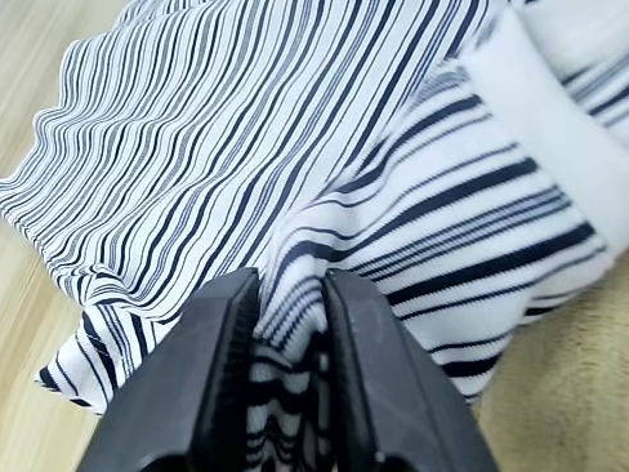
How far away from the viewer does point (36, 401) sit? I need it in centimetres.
Roughly 17.2 cm from the viewpoint.
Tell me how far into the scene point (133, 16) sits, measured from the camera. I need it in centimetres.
Around 31.2 cm.
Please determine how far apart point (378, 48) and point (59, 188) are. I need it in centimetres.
Somewhere around 21.7 cm.
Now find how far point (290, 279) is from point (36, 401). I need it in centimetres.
Close to 16.4 cm.
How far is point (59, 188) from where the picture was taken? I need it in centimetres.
Looks like 25.3 cm.
